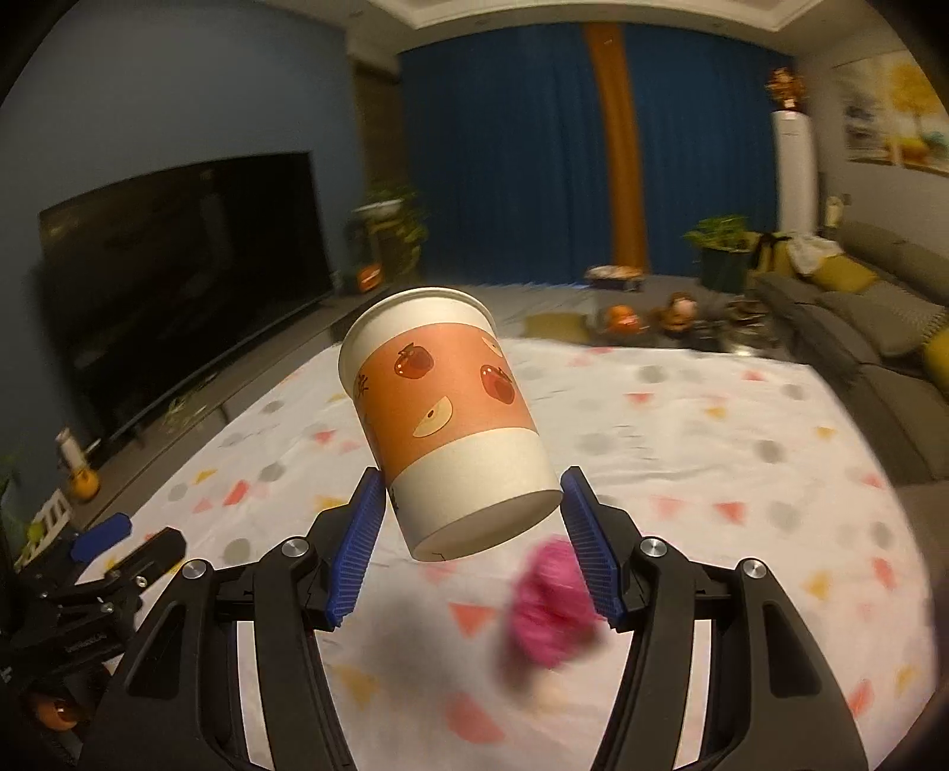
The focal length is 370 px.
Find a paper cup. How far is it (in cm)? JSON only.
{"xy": [446, 421], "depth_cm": 10.0}
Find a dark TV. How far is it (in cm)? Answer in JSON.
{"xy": [163, 319], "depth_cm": 100.5}
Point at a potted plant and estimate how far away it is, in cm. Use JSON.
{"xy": [723, 239], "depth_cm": 98.3}
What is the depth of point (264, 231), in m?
1.414
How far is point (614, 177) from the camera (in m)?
2.468
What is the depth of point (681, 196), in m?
2.347
